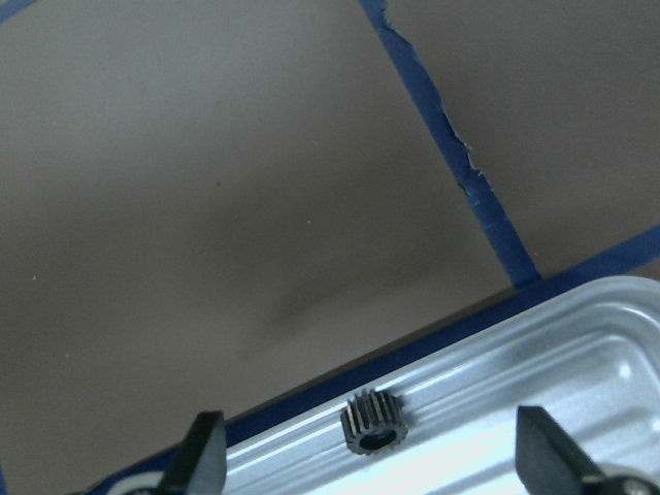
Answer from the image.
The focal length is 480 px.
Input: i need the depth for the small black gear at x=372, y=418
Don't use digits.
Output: sixteen centimetres
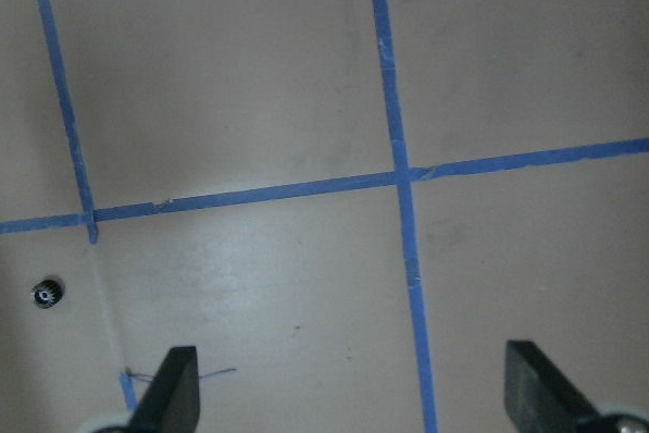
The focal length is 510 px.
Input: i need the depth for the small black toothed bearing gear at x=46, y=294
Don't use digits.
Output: forty-one centimetres
